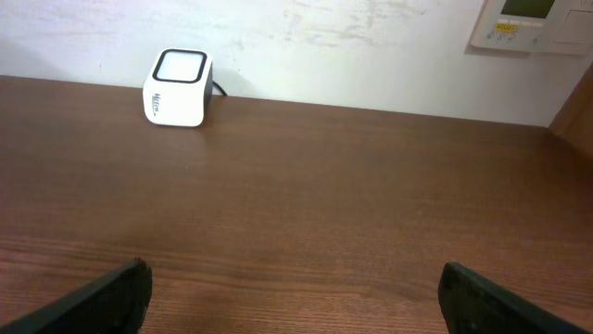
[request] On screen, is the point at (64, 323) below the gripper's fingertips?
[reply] Yes
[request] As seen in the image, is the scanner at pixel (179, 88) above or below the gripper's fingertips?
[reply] Above
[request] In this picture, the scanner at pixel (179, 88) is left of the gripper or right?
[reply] left
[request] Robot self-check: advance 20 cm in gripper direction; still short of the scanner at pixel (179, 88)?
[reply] Yes
